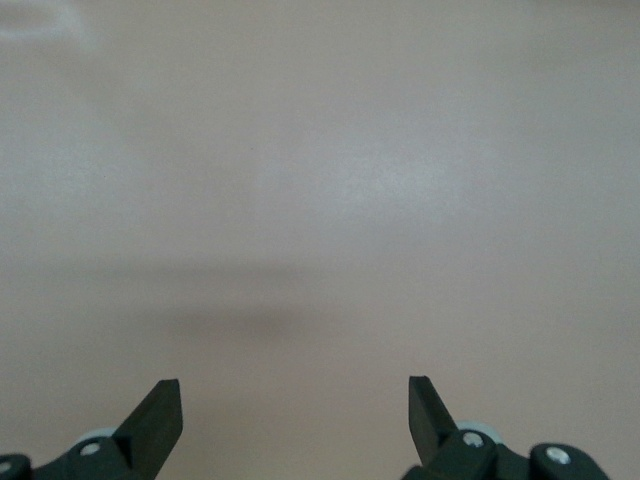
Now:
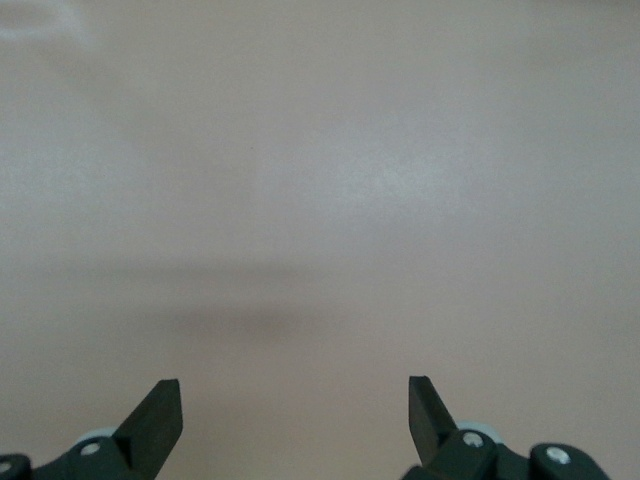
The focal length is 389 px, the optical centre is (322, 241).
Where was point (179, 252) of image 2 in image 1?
[179, 253]
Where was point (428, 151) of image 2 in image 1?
[428, 152]
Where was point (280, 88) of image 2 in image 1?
[280, 89]
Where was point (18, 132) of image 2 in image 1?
[18, 133]
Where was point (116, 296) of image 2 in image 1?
[116, 297]
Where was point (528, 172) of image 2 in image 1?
[527, 173]
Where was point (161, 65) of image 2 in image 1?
[161, 66]
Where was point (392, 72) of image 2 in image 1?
[392, 73]
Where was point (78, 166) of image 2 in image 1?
[78, 167]
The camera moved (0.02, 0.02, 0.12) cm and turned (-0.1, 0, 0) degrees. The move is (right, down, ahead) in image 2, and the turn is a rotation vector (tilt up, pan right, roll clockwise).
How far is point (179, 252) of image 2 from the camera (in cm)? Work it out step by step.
Match in image 1: (179, 253)
Lens distortion: small
Corrected for the turn = (179, 253) rotated by (0.1, 0, 0) degrees = (179, 252)
Shift in x = 179 - 179 = 0 px, too small to triangulate
Depth ≈ 64.8 cm
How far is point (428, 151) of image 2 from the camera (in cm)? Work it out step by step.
Match in image 1: (428, 152)
Lens distortion: small
Corrected for the turn = (428, 152) rotated by (0.1, 0, 0) degrees = (428, 151)
Shift in x = 428 - 428 = 0 px, too small to triangulate
Depth ≈ 63.2 cm
